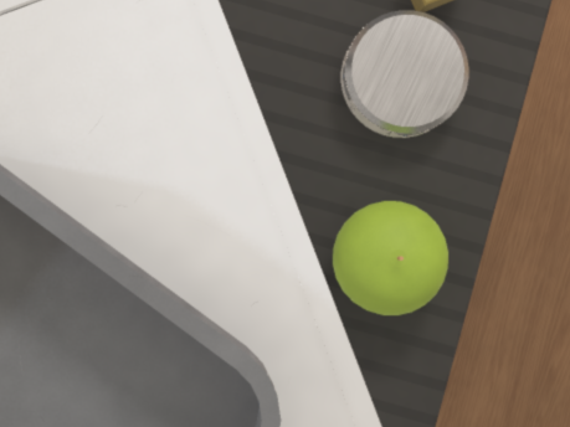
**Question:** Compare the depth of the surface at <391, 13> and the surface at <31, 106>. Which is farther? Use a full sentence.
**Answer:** From the camera's viewpoint, the farther of the surface at <391, 13> and the surface at <31, 106> is the surface at <391, 13>.

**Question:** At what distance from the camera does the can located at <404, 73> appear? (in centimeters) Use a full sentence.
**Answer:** The camera depth at the can located at <404, 73> is 72.8 centimetres.

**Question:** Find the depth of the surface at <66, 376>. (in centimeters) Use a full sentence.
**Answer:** The distance between the lens and the surface at <66, 376> is 45.9 centimetres.

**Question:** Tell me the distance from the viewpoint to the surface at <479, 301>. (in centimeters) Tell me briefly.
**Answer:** The surface at <479, 301> is at a depth of 162.4 centimetres.

